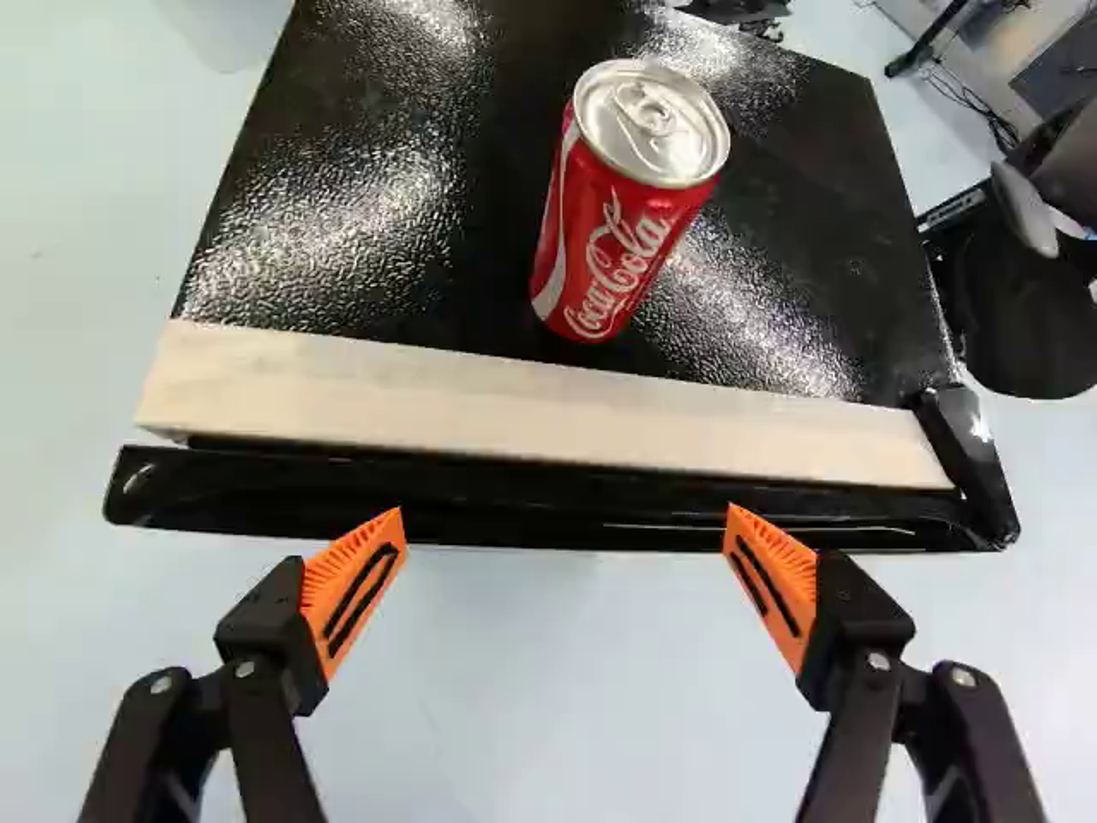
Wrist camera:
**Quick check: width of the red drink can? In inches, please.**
2.1

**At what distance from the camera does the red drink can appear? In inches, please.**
5.6

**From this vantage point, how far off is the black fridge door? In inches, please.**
7.4

